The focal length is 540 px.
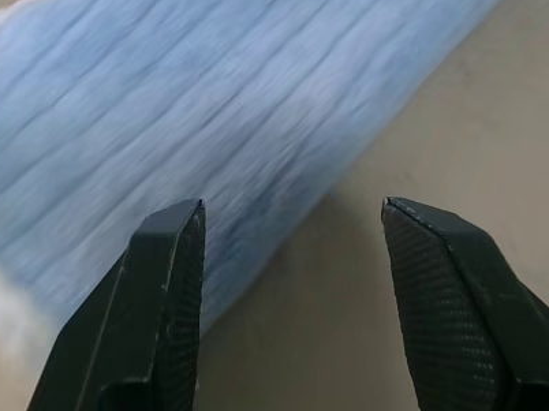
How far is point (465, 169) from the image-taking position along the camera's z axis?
13.4 centimetres

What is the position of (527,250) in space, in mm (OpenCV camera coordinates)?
(59, 10, 128)

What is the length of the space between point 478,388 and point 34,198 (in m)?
0.091

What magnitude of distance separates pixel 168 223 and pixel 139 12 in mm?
74

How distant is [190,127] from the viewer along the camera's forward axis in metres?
0.125

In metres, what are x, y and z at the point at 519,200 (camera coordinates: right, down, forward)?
(0.059, -0.001, 0.133)

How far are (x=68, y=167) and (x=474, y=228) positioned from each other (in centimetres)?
8.4

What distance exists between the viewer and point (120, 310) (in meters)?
0.067

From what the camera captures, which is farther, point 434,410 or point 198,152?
point 198,152

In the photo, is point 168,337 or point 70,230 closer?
point 168,337

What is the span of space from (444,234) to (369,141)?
5.6 cm

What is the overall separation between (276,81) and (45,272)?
2.74 inches

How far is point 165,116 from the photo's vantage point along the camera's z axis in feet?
0.412

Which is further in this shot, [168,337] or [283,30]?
[283,30]

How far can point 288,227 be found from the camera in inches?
4.76

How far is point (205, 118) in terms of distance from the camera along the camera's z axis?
4.99 inches

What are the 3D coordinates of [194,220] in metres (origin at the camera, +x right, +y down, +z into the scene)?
(-0.013, 0.002, 0.089)

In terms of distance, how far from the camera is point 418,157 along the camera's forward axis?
0.434ft

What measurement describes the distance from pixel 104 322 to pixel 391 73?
105mm

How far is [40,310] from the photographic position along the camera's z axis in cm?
10.7

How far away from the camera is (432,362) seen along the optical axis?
81 millimetres
